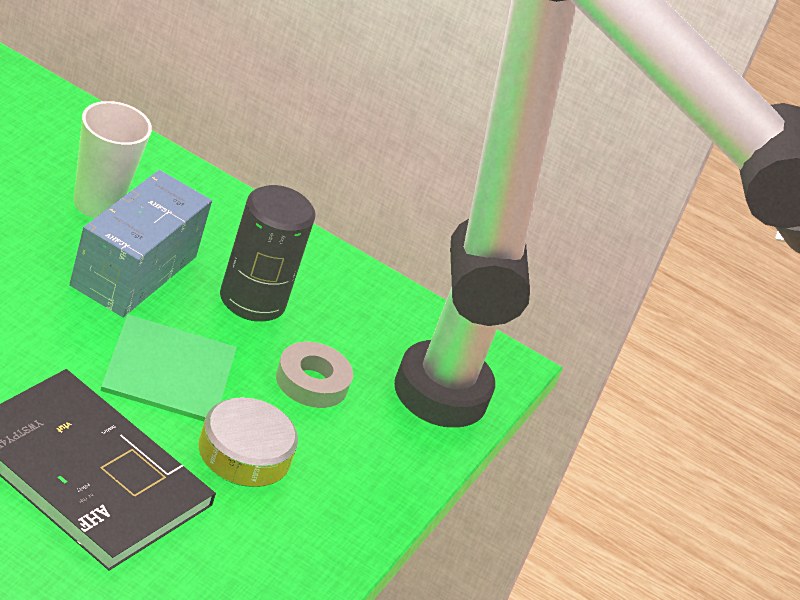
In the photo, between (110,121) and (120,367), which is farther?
(110,121)

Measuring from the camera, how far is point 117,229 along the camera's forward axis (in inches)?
82.00

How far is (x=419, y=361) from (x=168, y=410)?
250 mm

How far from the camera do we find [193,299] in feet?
7.063

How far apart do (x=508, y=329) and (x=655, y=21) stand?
751 millimetres

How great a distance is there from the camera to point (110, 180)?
2169mm

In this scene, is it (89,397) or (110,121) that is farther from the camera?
(110,121)

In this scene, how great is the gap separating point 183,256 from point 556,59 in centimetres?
47.4

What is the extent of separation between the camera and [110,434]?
1.958 metres

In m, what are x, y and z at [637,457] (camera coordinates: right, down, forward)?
(0.333, 0.221, 3.152)

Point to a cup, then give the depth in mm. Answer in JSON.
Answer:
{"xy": [108, 154], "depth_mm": 2145}

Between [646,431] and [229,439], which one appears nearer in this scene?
[229,439]

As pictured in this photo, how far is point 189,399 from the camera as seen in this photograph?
2036 millimetres

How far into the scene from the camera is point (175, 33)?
8.299ft

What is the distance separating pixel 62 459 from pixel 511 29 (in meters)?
0.528

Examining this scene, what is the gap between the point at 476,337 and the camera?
206.3 cm

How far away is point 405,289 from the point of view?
225.5 cm

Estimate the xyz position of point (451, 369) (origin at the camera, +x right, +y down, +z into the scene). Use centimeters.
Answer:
(4.8, 6.5, 208.8)
